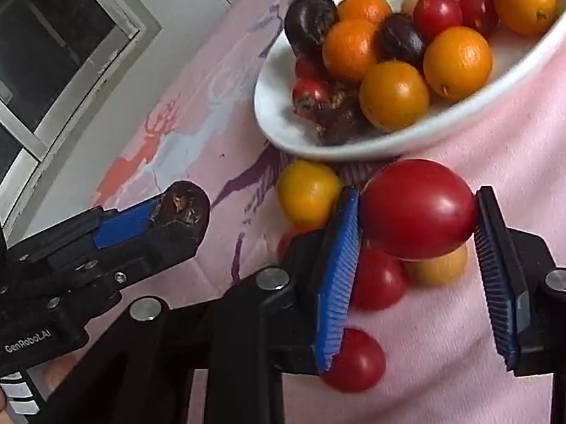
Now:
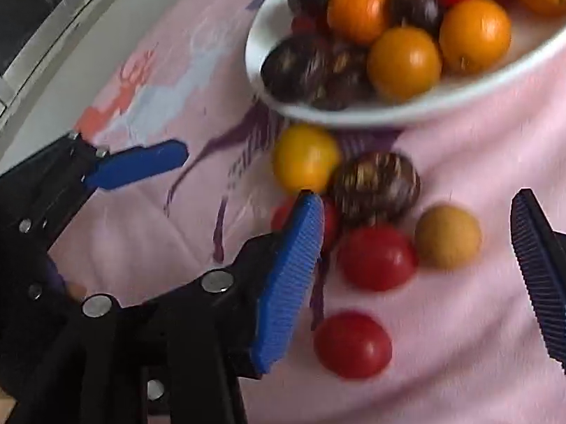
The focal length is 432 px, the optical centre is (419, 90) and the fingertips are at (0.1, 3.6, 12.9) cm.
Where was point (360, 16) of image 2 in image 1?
[348, 55]
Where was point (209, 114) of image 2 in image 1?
[227, 157]
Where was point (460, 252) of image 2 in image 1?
[449, 271]
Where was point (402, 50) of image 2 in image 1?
[388, 83]
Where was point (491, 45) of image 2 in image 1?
[471, 70]
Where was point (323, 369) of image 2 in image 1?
[322, 383]
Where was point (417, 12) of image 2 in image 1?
[402, 45]
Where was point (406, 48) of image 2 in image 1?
[391, 81]
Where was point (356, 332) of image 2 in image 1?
[351, 349]
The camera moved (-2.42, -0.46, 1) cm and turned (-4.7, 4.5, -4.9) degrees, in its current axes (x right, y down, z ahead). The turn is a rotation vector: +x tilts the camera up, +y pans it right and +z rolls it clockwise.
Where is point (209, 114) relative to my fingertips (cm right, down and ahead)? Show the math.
Same point in image 1: (227, 157)
Lens distortion: large, but it has little effect on this depth
Without the rotation = (227, 157) rotated by (4.7, -4.5, 4.9) degrees = (183, 104)
Shift in x = 183 - 209 = -26 px
Pixels from centre = 183 - 419 = -236 px
Depth = (focal length · move right - pixels from centre · move ahead) / shift = (432 · (-2.42) - (-236) · 1) / (-26) = (-1045.44 - (-236)) / (-26) = -809.44 / (-26) = 31.1 cm
Right of the camera ≈ -16.5 cm
Down from the camera ≈ 1.9 cm
Offset = (right, down, depth) - fingertips = (-16.5, 1.9, 31.1) - (0.1, 3.6, 12.9) = (-16.6, -1.7, 18.2) cm
Between the fingers? no
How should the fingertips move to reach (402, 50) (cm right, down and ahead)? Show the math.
Same point in image 1: (388, 83)
Lens distortion: small
Without the rotation = (388, 83) rotated by (4.7, -4.5, 4.9) degrees = (356, 43)
Shift in x = 356 - 402 = -46 px
Pixels from centre = 356 - 419 = -63 px
Depth = (focal length · move right - pixels from centre · move ahead) / shift = (432 · (-2.42) - (-63) · 1) / (-46) = (-1045.44 - (-63)) / (-46) = -982.44 / (-46) = 21.4 cm
Right of the camera = (x - centre x) · depth / focal length = (402 - 419) · 21.4 / 432 = -0.8 cm
Down from the camera = (y - centre y) · depth / focal length = (50 - 90) · 21.4 / 432 = -2.0 cm
Offset = (right, down, depth) - fingertips = (-0.8, -2.0, 21.4) - (0.1, 3.6, 12.9) = (-0.9, -5.6, 8.5) cm
Between the fingers? no
